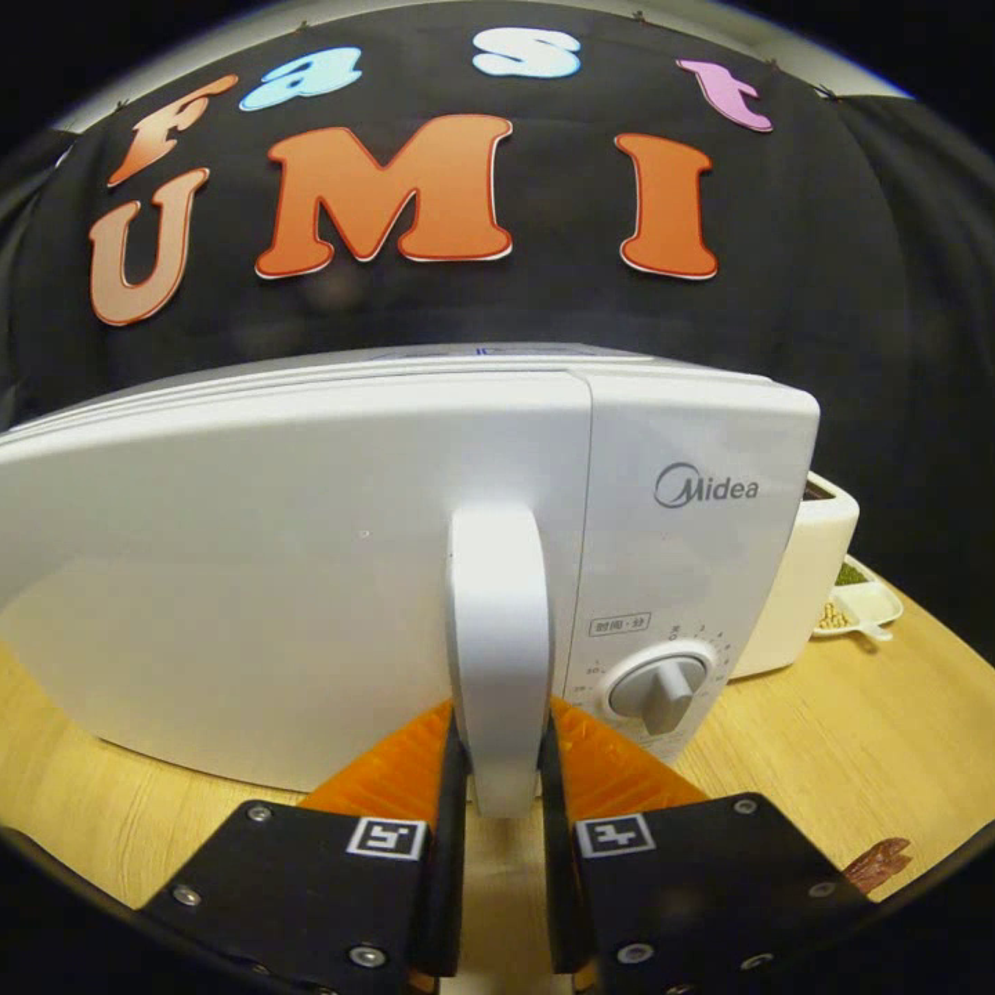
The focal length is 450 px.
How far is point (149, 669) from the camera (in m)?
0.14
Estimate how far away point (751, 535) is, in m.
0.12
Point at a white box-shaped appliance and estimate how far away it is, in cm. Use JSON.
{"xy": [804, 581], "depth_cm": 23.9}
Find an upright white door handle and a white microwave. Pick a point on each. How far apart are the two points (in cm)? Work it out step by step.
Upright white door handle: at (499, 650), depth ≈ 9.1 cm
White microwave: at (263, 553), depth ≈ 11.1 cm
Offset in the image plane ≈ 6.7 cm
Depth offset = 11.1 - 9.1 = 2.0 cm
Distance = √(offset in the image plane² + depth offset²) = √(6.7² + 2.0²) = 7.0 cm
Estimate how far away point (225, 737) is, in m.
0.16
